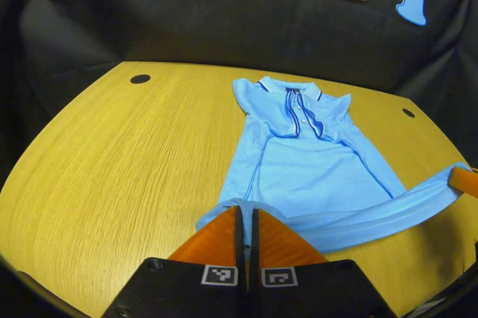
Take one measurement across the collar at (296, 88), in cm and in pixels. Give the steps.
Actual size ≈ 16.6 cm
Edges: (258, 81), (322, 93)
Apparent size = √((322 − 258)² + (93 − 81)²) = 65 px
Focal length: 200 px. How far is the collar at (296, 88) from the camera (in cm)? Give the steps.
Depth = focal length × actual size / apparent size = 200 × 16.6 / 65 = 51.1 cm
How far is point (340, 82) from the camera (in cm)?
61.1
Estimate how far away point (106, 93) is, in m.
0.383
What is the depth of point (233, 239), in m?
0.093
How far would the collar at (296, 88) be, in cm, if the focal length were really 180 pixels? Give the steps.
Depth = focal length × actual size / apparent size = 180 × 16.6 / 65 = 46.0 cm
